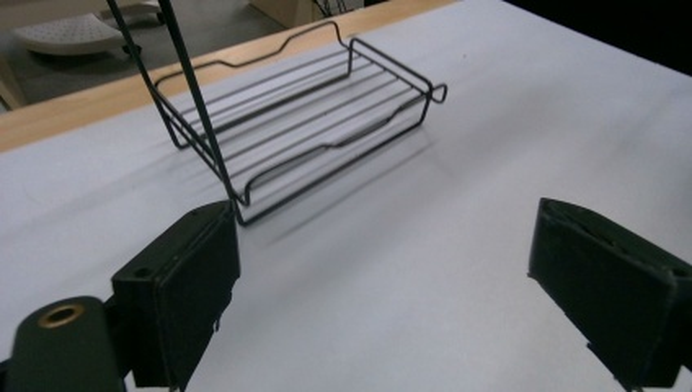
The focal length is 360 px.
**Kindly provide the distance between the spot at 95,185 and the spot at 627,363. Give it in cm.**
32.4 cm

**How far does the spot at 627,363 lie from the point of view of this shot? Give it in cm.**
6.6 cm

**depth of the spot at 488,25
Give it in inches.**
20.0 in

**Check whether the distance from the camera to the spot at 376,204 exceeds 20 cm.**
yes

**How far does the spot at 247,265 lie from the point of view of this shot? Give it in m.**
0.235 m

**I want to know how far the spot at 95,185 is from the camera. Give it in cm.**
27.2 cm

